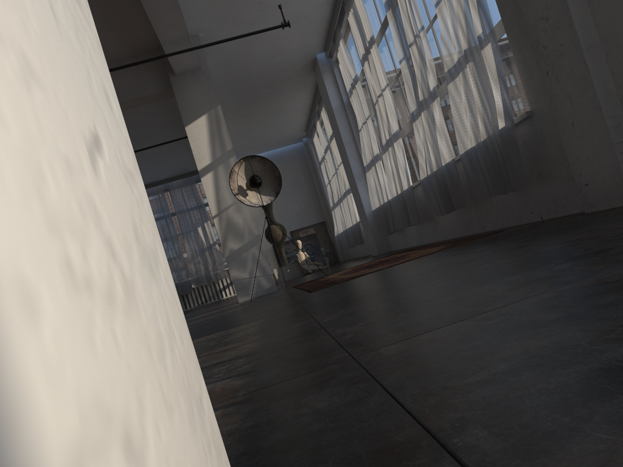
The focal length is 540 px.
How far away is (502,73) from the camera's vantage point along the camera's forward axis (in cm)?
424

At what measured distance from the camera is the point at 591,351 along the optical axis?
0.76 metres

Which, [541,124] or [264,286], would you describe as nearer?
[541,124]

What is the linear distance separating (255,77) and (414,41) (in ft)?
16.7

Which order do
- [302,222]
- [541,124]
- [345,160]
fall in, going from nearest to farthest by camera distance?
[541,124] < [345,160] < [302,222]

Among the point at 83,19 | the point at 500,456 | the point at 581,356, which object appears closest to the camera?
the point at 83,19

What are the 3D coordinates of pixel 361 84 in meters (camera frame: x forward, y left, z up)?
(9.11, -0.46, 2.72)

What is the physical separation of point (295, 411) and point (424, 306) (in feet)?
2.77

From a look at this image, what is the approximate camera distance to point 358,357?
4.05 ft

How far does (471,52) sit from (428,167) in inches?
69.2

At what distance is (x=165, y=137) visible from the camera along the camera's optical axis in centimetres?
1226

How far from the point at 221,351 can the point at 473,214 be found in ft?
13.9

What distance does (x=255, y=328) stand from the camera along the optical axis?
2804mm

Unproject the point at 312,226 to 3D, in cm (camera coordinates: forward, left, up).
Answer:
(1698, 69, 59)

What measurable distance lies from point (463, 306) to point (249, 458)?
33.8 inches

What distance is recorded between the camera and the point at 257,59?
9.55 m

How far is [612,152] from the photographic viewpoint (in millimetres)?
3239

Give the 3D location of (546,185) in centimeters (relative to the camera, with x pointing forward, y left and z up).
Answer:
(430, -169, 48)

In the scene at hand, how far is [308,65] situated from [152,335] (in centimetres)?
1101

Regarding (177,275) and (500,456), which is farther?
(177,275)

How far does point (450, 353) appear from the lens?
1002mm

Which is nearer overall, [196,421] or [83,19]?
[196,421]

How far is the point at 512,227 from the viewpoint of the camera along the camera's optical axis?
195 inches
